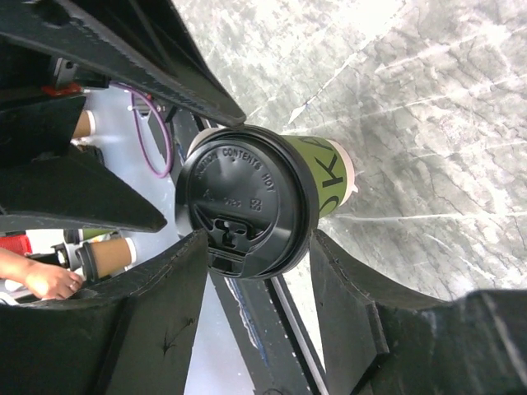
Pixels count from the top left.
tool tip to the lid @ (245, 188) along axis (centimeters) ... 3.2
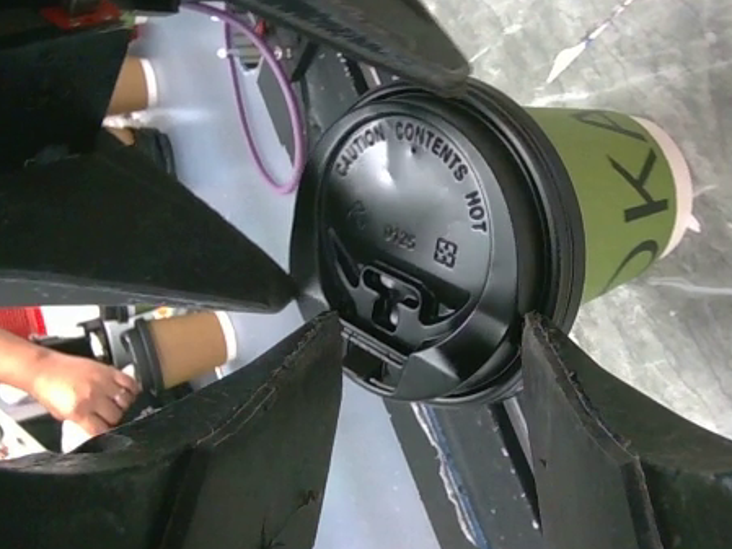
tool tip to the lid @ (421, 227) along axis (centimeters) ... 2.4
